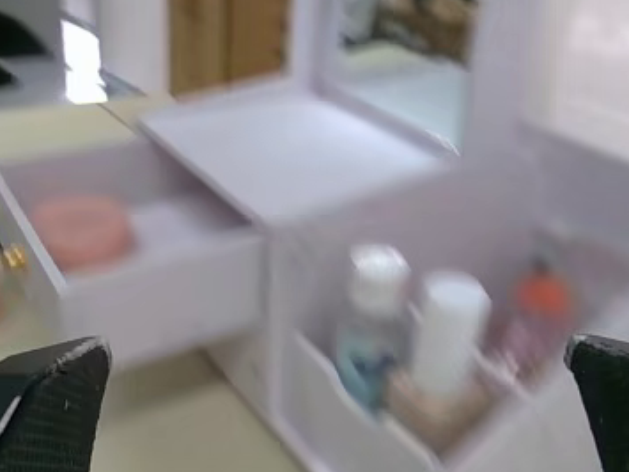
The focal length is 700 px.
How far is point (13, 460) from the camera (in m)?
0.069
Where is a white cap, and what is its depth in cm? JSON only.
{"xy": [454, 300], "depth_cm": 25.5}
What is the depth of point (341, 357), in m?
0.305
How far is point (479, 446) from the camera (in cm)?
24.3
